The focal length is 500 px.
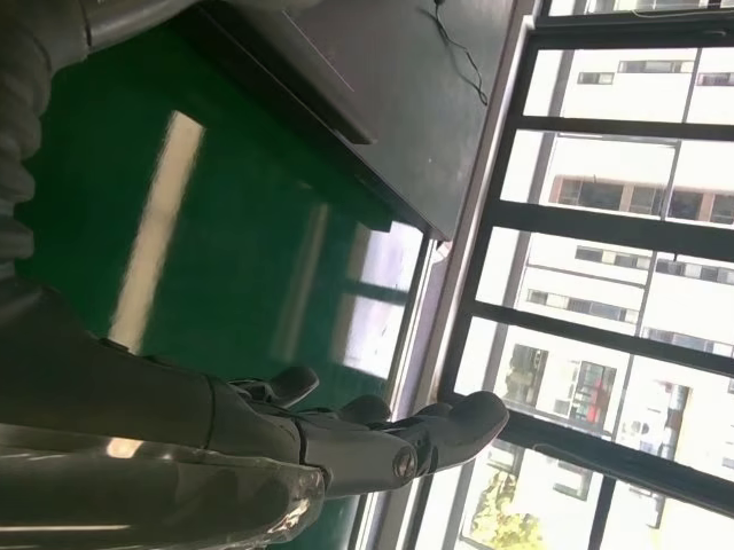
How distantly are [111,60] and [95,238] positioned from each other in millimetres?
115

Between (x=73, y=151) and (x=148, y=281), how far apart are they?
0.343ft

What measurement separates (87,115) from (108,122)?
0.014 m

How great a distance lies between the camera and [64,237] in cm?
30.9

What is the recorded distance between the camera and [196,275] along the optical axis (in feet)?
1.343

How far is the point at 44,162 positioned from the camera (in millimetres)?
290

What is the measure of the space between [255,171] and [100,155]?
0.480ft

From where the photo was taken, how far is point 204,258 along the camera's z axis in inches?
16.31

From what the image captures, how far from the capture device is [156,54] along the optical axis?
34.1cm

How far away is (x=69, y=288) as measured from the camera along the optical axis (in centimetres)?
31.7

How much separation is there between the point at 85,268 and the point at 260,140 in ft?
0.628

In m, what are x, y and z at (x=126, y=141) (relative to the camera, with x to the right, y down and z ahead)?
(-0.162, -0.090, 0.334)

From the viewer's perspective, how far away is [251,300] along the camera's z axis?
0.476 metres

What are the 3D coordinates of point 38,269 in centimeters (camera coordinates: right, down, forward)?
(-19.8, -0.3, 29.7)

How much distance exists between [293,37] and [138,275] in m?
0.202

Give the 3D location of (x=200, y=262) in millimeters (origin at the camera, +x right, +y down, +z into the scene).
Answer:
(-138, -10, 410)

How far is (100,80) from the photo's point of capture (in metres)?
0.311

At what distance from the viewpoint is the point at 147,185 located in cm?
35.4
